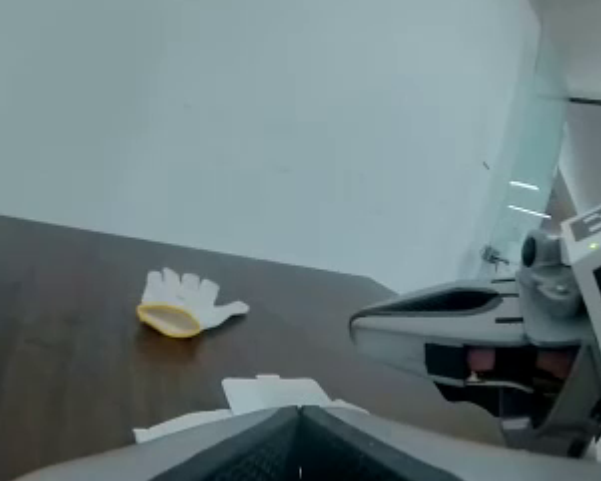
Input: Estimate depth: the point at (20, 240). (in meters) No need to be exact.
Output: Looks like 0.44 meters.
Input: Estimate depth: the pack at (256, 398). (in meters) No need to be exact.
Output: Looks like 0.28 meters.
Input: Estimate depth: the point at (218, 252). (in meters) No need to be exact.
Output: Looks like 0.80 meters.
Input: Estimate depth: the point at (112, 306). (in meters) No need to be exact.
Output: Looks like 0.36 meters.
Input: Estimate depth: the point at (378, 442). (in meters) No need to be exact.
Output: Looks like 0.08 meters.
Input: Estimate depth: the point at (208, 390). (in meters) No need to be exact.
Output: Looks like 0.27 meters.
